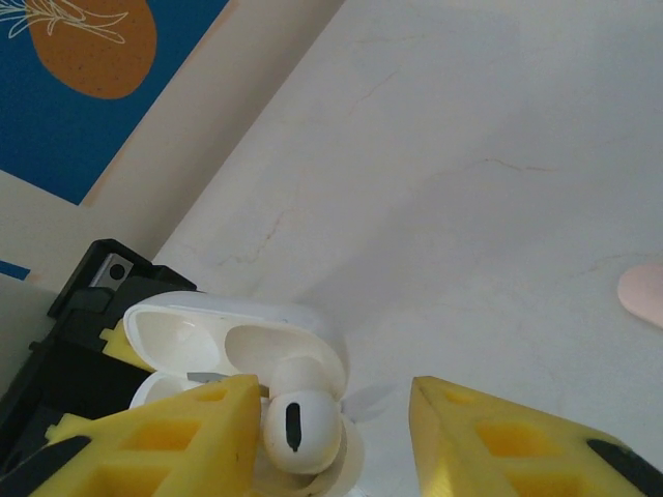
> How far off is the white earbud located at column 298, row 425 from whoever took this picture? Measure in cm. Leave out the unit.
8.9
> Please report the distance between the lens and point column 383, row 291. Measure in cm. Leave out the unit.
44.3
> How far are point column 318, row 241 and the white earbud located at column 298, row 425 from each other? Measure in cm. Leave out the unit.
43.0
